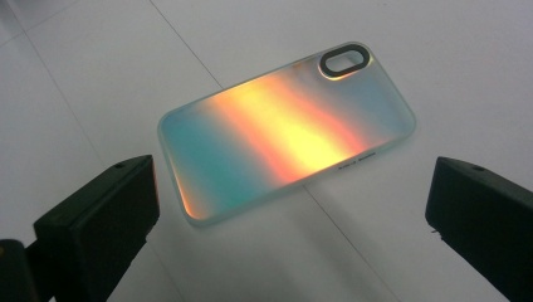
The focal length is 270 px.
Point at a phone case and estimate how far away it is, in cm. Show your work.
Position in the image: (309, 117)
Opposite edges: (172, 174), (393, 83)
Size in pixels = √((393 - 172)² + (174 - 83)²) = 239 px
Real size ≈ 14.9 cm
Depth = focal length × real size / size in pixels = 270 × 14.9 / 239 = 16.8 cm
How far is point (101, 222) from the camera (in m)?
0.063
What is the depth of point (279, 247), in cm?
15.4
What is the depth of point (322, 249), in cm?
15.2
